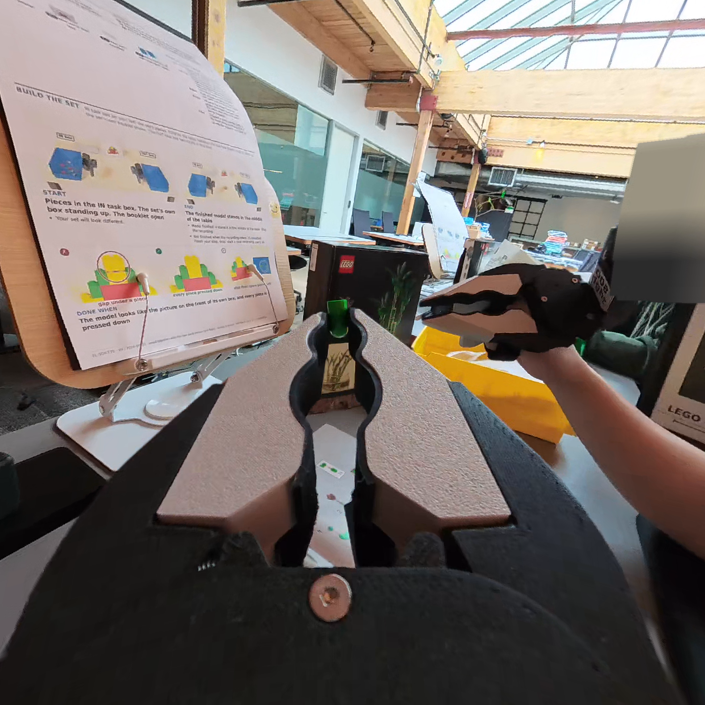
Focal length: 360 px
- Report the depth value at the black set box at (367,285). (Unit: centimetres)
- 54.1 centimetres
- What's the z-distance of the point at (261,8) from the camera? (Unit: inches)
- 169.4 inches
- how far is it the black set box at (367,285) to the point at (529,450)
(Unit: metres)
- 0.479 metres
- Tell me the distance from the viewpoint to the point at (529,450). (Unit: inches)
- 3.1 inches
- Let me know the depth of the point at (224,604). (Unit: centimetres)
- 5.0 centimetres
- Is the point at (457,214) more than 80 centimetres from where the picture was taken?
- yes
